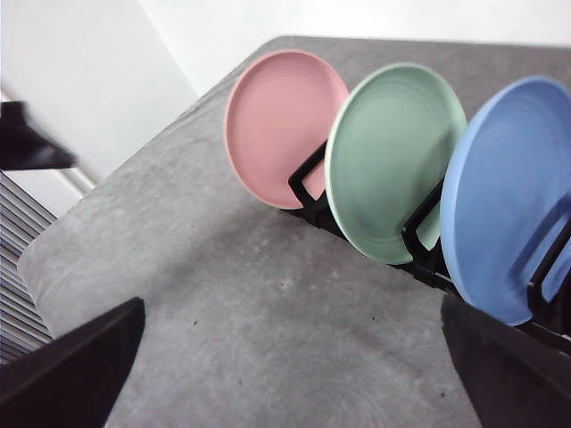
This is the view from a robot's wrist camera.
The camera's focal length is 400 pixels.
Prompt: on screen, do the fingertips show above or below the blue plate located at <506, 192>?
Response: Below.

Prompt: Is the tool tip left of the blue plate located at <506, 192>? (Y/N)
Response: Y.

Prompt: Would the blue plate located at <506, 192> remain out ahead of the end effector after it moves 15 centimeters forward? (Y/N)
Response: Y.

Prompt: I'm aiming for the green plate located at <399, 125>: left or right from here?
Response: Right.

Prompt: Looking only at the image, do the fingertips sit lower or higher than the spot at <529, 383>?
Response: Higher.

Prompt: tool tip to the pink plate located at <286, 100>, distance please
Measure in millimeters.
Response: About 446 millimeters.

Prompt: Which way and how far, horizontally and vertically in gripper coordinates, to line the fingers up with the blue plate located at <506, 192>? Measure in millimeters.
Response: 183 millimeters right / 37 millimeters down.

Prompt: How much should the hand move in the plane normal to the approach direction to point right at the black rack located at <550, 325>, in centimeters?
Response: 21.5 centimeters right / 13.8 centimeters down.

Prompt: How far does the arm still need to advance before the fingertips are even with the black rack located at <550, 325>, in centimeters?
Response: About 17.7 centimeters.

